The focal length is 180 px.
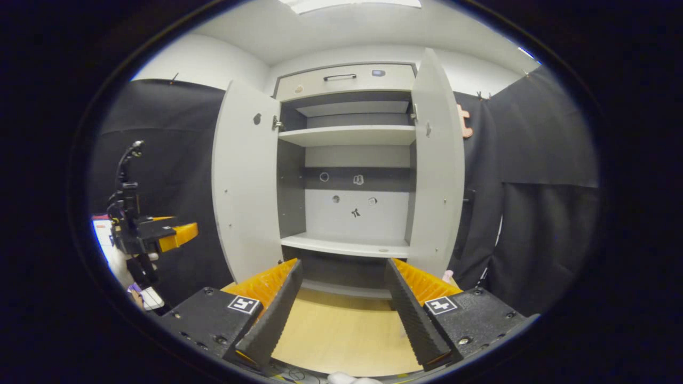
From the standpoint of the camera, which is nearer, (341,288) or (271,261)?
(271,261)

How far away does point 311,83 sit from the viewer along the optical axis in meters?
0.491

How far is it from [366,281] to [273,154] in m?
0.727

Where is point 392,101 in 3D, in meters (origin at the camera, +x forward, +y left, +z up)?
(0.549, -0.195, 0.416)

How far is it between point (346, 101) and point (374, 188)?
475 millimetres

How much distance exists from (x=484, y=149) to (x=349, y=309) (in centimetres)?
135.3

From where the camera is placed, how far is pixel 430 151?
33.1 centimetres

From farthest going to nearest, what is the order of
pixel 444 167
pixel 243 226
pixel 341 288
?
pixel 341 288 → pixel 243 226 → pixel 444 167

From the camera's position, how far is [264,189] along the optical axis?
51.1 cm

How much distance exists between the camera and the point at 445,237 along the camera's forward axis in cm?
23.4

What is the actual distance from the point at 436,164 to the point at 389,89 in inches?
14.22

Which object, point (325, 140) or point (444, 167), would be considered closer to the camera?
point (444, 167)

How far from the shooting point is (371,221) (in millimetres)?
854

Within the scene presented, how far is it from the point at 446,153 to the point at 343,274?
743mm

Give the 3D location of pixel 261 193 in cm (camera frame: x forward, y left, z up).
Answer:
(49.6, 25.4, 0.8)

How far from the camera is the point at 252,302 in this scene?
6.4 cm

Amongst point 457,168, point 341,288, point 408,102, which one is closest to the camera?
point 457,168

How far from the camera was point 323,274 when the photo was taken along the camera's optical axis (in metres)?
0.749

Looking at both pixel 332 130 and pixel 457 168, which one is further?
pixel 332 130

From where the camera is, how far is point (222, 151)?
1.034 feet

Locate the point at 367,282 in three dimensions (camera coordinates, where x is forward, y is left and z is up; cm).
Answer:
(69.6, -11.8, -45.5)

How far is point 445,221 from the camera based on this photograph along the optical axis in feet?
0.798

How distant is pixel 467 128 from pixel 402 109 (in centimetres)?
63.9
